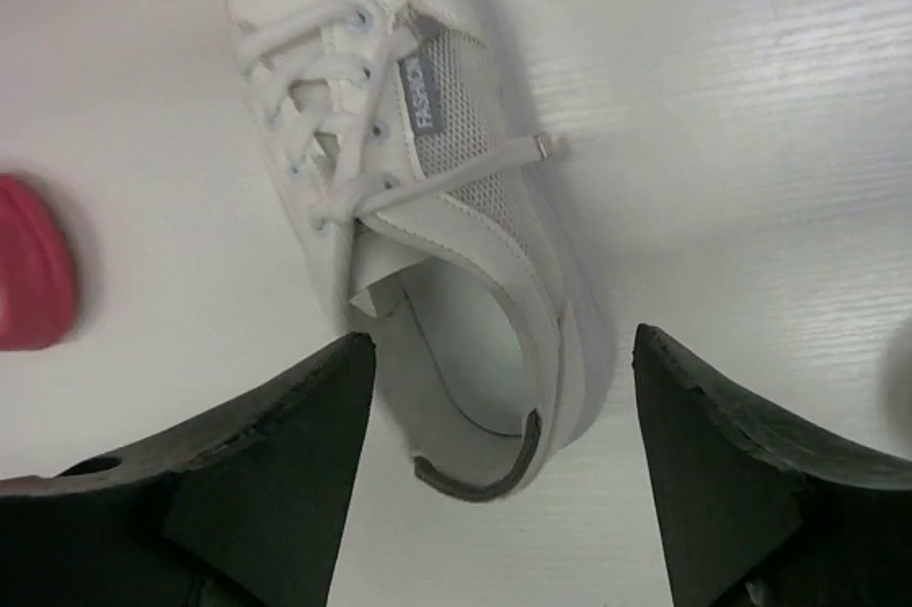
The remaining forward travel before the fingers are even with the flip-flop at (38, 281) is 9.6 cm.
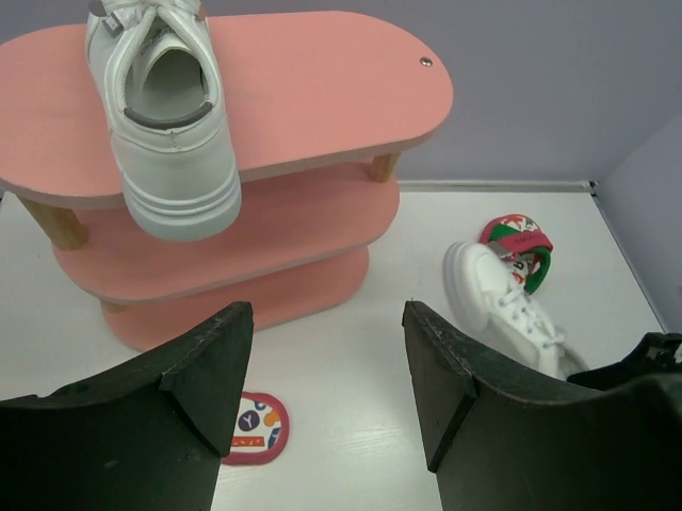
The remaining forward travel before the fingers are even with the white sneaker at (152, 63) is 15.9 cm.
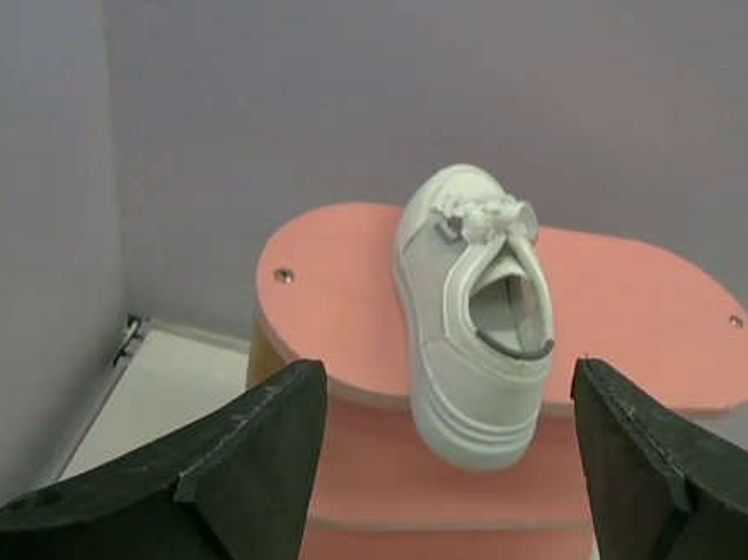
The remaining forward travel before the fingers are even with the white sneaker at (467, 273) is 16.2 cm.
